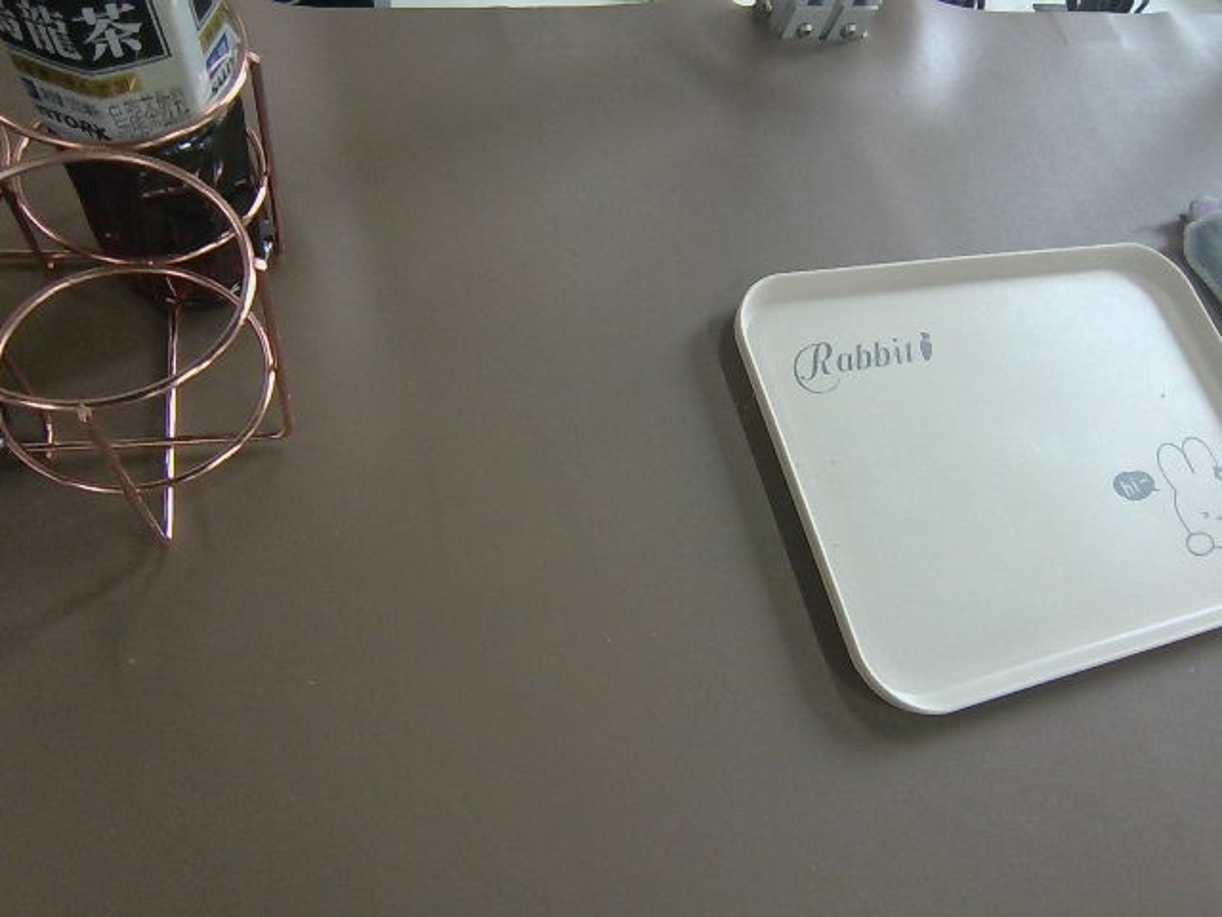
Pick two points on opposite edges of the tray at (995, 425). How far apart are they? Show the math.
True size: about 22.4 cm
Edges: (954, 260), (1082, 667)
Apparent size = sqrt((1082 - 954)^2 + (667 - 260)^2) = 427 px
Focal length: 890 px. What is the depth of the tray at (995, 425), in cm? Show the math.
Distance from the camera = focal length * true size / apparent size = 890 * 22.4 / 427 = 46.7 cm
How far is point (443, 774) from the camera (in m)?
0.33
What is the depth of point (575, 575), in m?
0.37
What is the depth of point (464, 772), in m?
0.33
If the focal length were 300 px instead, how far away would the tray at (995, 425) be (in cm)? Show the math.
Distance from the camera = focal length * true size / apparent size = 300 * 22.4 / 427 = 15.7 cm
